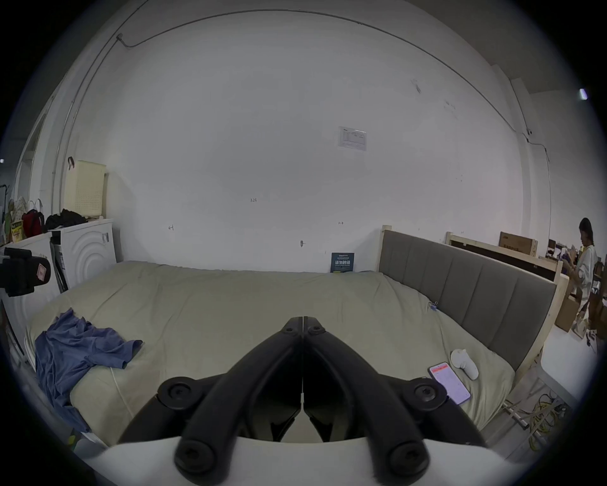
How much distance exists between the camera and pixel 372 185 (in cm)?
123.0

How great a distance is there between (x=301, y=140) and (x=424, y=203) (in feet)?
3.73

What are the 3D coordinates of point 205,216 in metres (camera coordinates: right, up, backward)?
(-0.678, 0.182, -1.117)

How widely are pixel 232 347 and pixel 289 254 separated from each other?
2.720ft

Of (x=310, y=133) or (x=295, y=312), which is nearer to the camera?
(x=295, y=312)

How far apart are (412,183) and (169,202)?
191.1 centimetres

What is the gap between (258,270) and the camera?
1.23 metres

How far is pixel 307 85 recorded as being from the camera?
1018 millimetres

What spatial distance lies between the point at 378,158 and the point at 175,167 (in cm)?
151.9

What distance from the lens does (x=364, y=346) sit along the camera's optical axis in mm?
493

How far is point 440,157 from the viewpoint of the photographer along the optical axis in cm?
123.8

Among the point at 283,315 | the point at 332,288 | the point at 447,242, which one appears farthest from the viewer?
the point at 447,242

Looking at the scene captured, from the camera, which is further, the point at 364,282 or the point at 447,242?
the point at 447,242

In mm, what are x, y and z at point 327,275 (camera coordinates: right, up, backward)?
(152, -210, -1139)

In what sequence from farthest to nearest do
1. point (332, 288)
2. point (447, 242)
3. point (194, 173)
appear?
point (447, 242) > point (194, 173) > point (332, 288)

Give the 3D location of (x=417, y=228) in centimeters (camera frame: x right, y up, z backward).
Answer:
(97.5, 12.2, -134.4)

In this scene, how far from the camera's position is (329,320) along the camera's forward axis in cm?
64.0

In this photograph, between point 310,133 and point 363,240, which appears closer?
point 310,133

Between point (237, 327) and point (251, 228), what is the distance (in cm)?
74.0

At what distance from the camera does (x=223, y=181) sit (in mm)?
1094

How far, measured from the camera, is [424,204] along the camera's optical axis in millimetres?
1310

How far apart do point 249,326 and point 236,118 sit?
4.234 feet

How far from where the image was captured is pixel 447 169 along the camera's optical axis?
4.162ft
